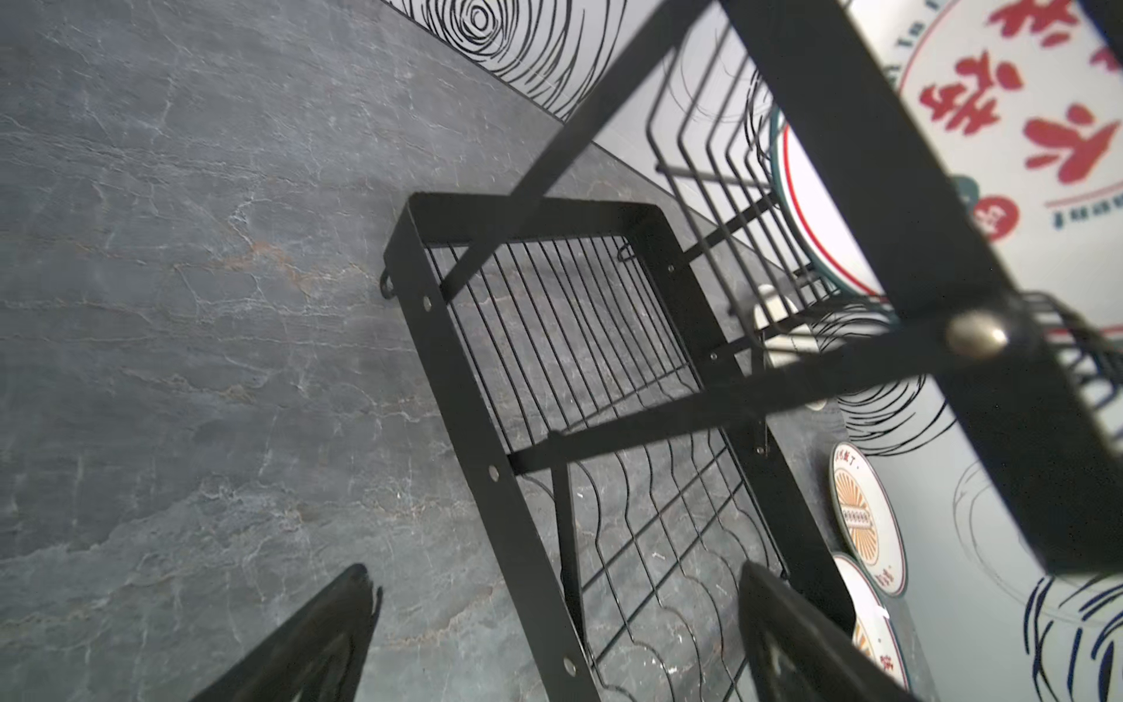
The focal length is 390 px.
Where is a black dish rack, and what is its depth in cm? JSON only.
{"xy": [594, 334], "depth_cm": 36.7}
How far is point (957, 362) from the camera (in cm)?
7.9
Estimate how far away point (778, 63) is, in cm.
9.0
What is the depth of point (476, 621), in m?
0.232
